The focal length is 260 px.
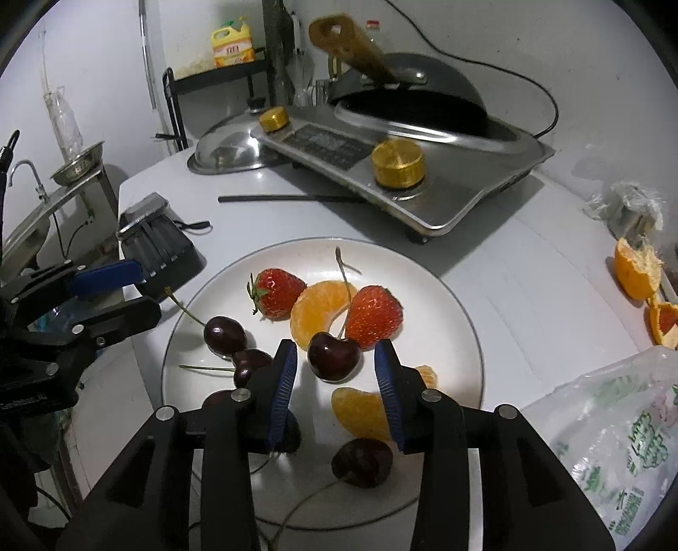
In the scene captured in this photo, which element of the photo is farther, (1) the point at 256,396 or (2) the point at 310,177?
(2) the point at 310,177

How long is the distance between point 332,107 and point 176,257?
303 mm

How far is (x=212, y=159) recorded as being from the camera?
16.58 inches

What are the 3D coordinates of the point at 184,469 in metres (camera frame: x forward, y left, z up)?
(0.052, 0.044, -0.057)

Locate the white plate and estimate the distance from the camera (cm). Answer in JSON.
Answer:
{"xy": [449, 297], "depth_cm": 15.1}

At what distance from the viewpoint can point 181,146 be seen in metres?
0.79

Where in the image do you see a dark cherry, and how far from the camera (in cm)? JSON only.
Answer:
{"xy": [334, 355], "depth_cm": 13.1}

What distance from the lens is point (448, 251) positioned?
230 mm

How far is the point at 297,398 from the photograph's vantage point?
0.456ft

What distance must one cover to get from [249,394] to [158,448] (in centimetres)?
3.7

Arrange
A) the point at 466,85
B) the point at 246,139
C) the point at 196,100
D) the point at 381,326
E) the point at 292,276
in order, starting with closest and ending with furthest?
the point at 381,326
the point at 292,276
the point at 466,85
the point at 246,139
the point at 196,100

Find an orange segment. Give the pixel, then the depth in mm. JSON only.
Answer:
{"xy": [320, 312], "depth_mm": 162}

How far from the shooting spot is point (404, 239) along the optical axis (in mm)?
244

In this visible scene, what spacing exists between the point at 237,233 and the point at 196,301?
0.12 m

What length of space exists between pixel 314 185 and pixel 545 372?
1.061ft

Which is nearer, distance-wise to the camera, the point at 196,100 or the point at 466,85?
the point at 466,85

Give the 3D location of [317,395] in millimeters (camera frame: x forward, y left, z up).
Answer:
(140, 10, -68)

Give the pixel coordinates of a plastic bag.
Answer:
[615, 428]

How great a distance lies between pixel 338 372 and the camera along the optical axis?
13.2 cm

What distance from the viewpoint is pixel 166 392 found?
11.4 cm

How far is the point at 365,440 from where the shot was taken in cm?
10.8
